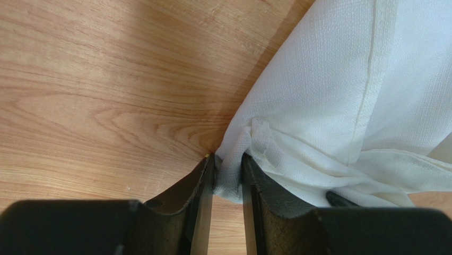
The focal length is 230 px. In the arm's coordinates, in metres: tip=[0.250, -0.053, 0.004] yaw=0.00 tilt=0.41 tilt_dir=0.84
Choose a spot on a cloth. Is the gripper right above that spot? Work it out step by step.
Cloth: pixel (341, 122)
Going straight down, the gripper lands at: (227, 157)
Gap right in the image ≈ 0.079 m
Gap up in the image ≈ 0.018 m
Image right, in the arm's axes = (cos(yaw), sin(yaw)) = (cos(0.00), sin(0.00)) = (1.000, 0.000)
Image up, in the arm's axes = (-sin(yaw), cos(yaw)) = (0.000, 1.000)
Move = gap right × image right + gap up × image up = 0.079 × (1.000, 0.000) + 0.018 × (0.000, 1.000) = (0.079, 0.018) m
Target = tip + move = (0.250, -0.053) + (0.079, 0.018) = (0.329, -0.035) m
Distance to move = √(0.079² + 0.018²) = 0.081 m
Lined up (within 0.02 m)? 0.081 ≥ 0.02, so no
